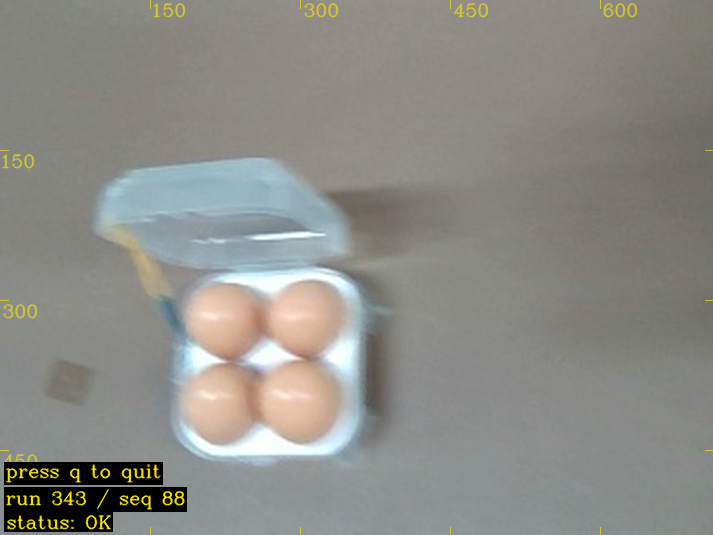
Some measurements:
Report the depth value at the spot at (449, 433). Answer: 431 millimeters
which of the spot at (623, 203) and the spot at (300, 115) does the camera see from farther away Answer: the spot at (300, 115)
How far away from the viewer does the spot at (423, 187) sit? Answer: 473 millimeters
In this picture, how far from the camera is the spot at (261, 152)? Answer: 514 millimeters
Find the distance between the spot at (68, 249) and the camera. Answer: 539 millimeters
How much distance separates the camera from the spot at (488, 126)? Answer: 470 millimeters
